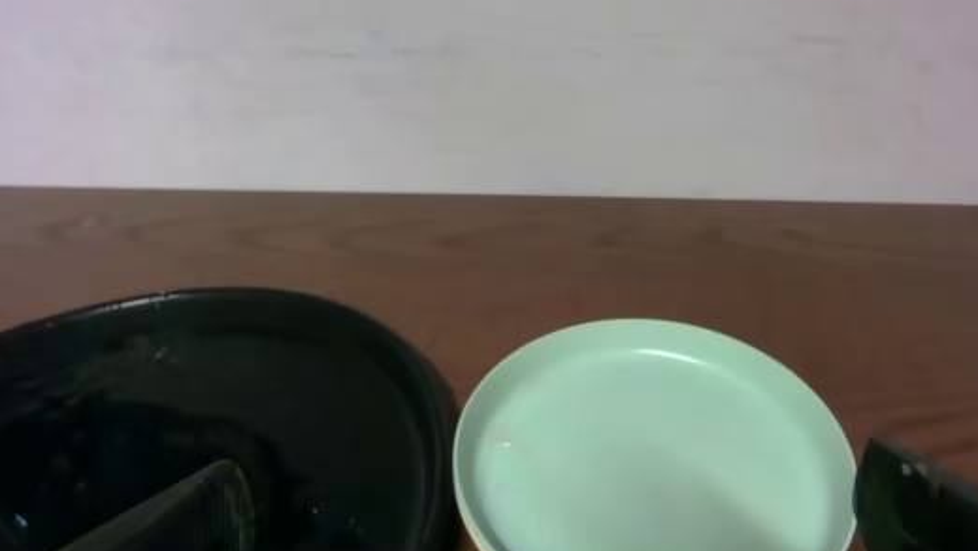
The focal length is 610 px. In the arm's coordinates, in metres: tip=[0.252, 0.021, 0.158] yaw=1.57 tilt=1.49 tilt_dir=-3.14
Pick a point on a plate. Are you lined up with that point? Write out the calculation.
Plate: at (656, 461)
Going straight down, the gripper lands: below the picture
Offset right in the picture: about 0.057 m
Offset up in the picture: about 0.158 m
Picture right, in the arm's axes = (cos(yaw), sin(yaw)) = (cos(1.57), sin(1.57)) = (0.001, 1.000)
Picture up, in the arm's axes = (-sin(yaw), cos(yaw)) = (-1.000, 0.001)
Move = offset right * picture right + offset up * picture up = 0.057 * (0.001, 1.000) + 0.158 * (-1.000, 0.001) = (-0.158, 0.057) m
Target = tip + move = (0.252, 0.021) + (-0.158, 0.057) = (0.094, 0.078) m
Length of the move = sqrt((-0.158)^2 + 0.057^2) = 0.168 m
Lined up (within 0.02 m)? 0.168 >= 0.02, so no
